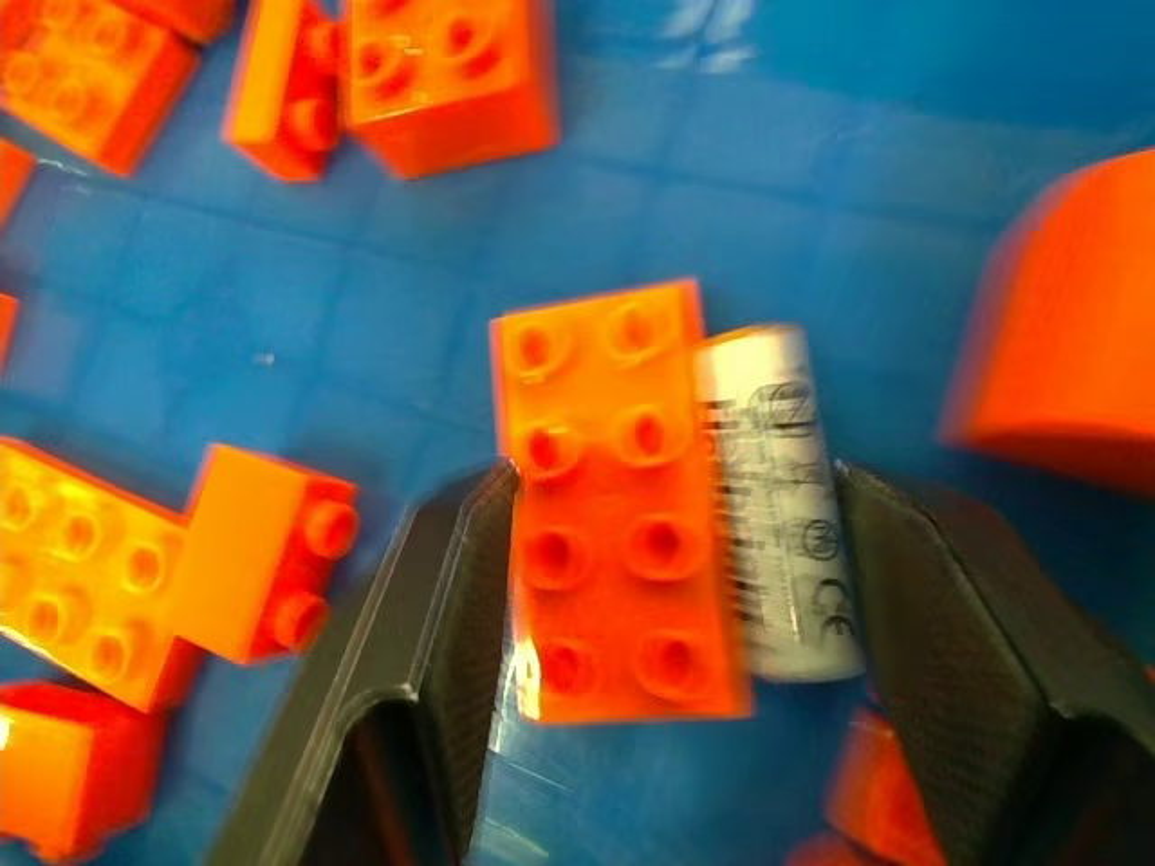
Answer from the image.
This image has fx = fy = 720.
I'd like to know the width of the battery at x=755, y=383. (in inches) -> 0.6 inches.
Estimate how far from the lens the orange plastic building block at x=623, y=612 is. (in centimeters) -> 10.3 centimeters.
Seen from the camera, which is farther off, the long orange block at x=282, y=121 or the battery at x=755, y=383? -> The long orange block.
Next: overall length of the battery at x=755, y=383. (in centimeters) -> 5.0 centimeters.
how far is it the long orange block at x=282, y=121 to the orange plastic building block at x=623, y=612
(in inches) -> 4.3 inches.
